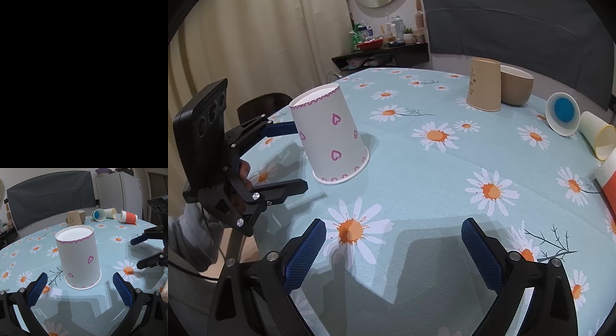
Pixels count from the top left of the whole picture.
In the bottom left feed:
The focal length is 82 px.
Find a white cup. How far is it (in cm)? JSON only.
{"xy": [78, 257], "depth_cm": 9.9}
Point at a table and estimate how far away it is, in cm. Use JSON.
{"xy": [106, 246], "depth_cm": 22.4}
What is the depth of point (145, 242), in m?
0.207
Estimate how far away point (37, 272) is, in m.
0.176
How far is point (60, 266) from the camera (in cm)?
18.7
